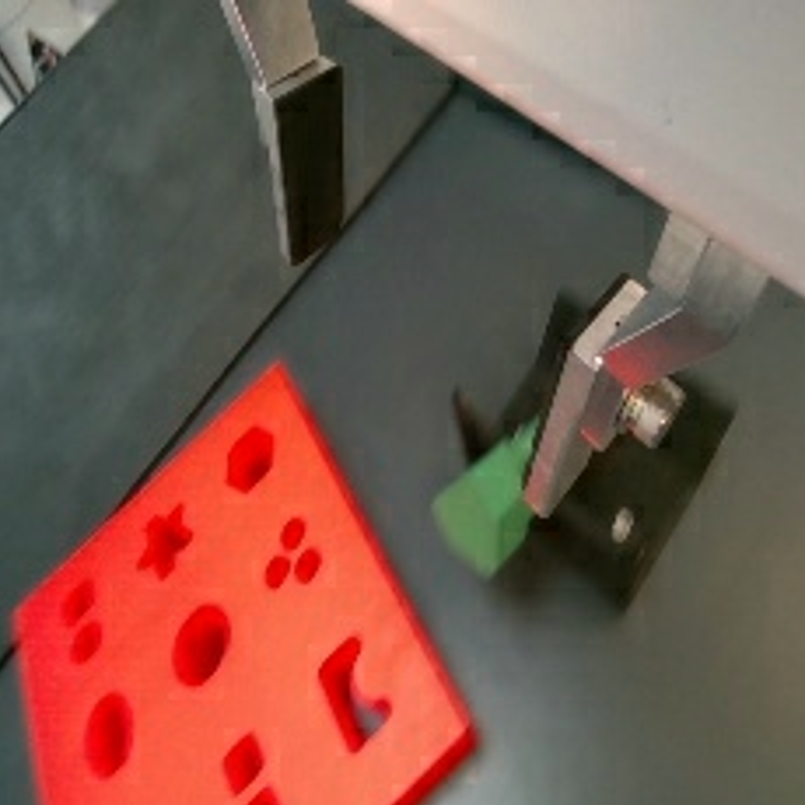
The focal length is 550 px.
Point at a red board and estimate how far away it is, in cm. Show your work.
Pixel: (232, 687)
Opposite edges: (35, 768), (394, 579)
Size in the image = sqrt((394 - 35)^2 + (768 - 579)^2) = 406 px
True size ≈ 24.1 cm
Distance = focal length * true size / size in the image = 550 * 24.1 / 406 = 32.6 cm
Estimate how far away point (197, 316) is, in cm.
45.6
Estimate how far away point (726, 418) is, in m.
0.311
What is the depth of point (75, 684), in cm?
34.9
